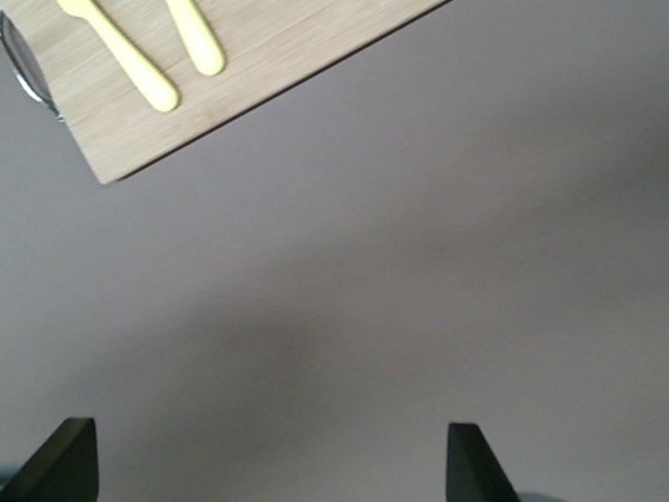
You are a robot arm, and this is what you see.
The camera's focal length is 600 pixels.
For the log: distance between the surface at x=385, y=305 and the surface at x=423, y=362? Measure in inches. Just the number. 2.3
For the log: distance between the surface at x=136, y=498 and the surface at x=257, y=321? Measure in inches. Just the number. 9.5
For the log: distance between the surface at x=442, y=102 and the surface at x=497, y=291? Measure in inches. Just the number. 6.1
